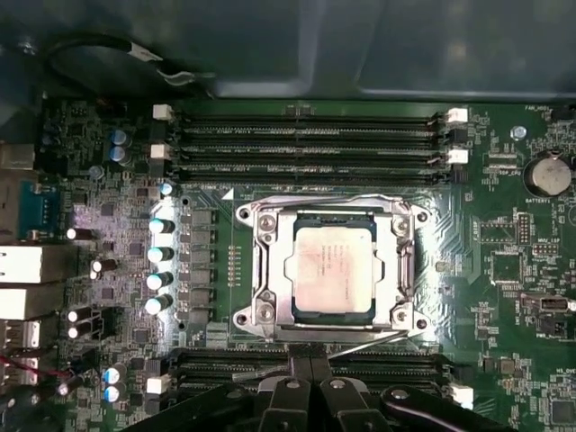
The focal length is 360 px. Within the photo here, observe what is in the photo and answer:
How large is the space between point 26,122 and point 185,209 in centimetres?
9.3

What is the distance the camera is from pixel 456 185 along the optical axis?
190mm

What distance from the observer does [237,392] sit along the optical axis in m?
0.105

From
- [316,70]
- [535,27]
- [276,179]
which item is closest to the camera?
[535,27]

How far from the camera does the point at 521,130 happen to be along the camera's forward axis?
189 mm

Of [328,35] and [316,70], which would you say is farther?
[316,70]

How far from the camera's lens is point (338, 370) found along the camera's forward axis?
18.3 centimetres

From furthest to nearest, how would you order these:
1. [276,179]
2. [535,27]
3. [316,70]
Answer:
1. [276,179]
2. [316,70]
3. [535,27]

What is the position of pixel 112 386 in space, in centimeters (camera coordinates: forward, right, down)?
(17.9, -8.8, 8.5)

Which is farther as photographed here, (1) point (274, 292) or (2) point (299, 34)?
(1) point (274, 292)

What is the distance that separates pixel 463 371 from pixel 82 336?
194 millimetres

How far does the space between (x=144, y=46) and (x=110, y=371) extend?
0.512 ft

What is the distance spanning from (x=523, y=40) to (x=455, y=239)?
0.095 metres

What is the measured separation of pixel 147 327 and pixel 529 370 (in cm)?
20.2

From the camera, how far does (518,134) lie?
0.620 feet

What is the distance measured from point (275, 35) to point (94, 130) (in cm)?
11.8

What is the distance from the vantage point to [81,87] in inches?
6.58

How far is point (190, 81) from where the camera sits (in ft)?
0.587

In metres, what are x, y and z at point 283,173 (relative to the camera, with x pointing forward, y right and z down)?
(0.189, -0.002, -0.024)

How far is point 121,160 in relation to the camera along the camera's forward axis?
18.8 centimetres

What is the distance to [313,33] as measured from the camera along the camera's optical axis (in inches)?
5.41

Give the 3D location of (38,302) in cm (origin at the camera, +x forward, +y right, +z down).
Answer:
(17.1, -12.0, 4.0)
